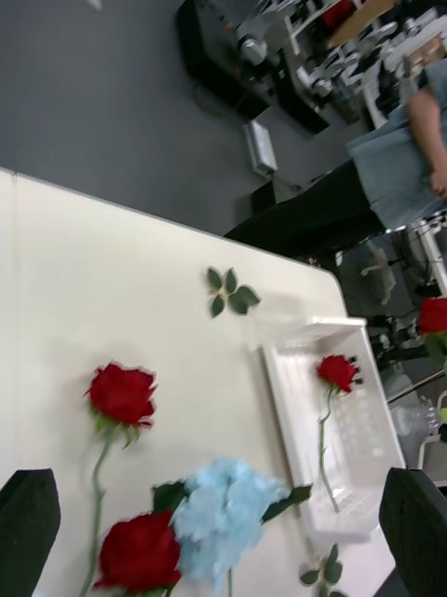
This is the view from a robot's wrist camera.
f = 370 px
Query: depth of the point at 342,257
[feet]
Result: 10.7
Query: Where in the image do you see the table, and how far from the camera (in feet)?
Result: 298,289, 3.0 ft
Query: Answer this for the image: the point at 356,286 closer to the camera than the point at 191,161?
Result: No
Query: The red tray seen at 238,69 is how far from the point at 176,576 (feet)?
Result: Not in view
